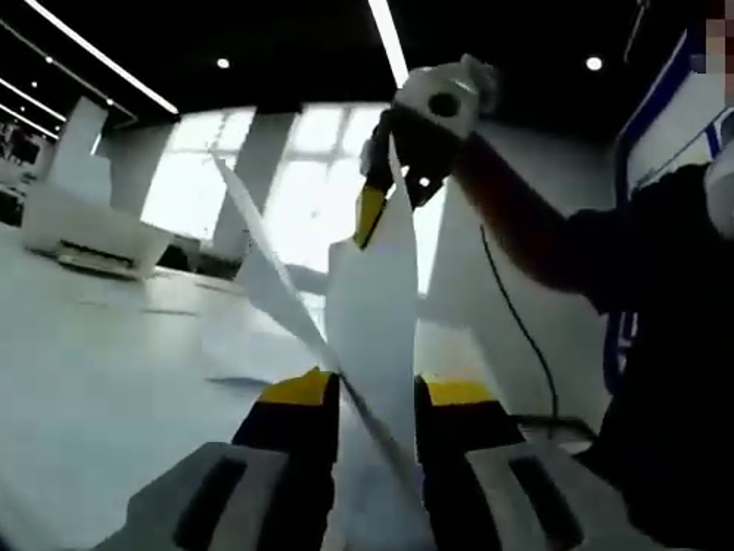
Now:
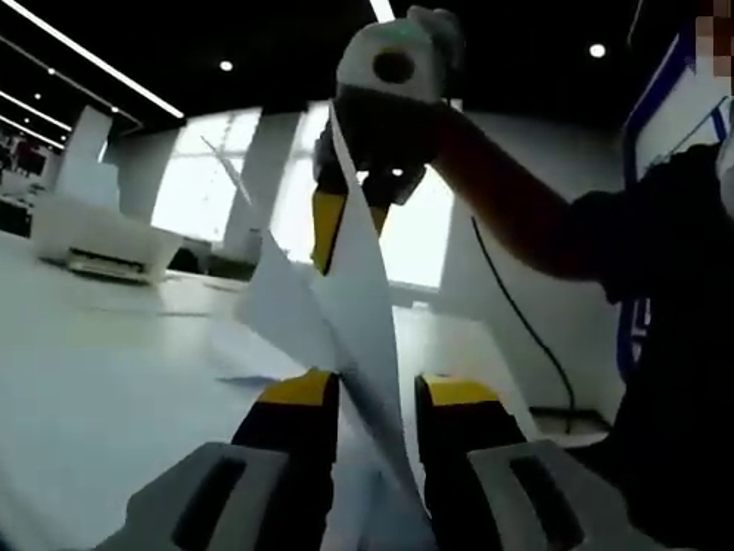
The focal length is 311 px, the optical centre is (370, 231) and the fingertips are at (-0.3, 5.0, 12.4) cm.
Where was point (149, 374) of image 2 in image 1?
[136, 371]
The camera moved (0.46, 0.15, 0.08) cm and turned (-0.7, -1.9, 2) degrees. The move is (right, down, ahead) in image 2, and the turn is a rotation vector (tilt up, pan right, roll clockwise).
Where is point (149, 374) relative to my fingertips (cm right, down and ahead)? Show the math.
Same point in image 1: (136, 371)
Lens distortion: too large to triangulate
Estimated depth ≈ 21.7 cm
Right of the camera ≈ -21.1 cm
Down from the camera ≈ 13.7 cm
Offset = (right, down, depth) - fingertips = (-21.1, 13.7, 21.7) - (-0.3, 5.0, 12.4) = (-20.8, 8.7, 9.3) cm
Between the fingers? no
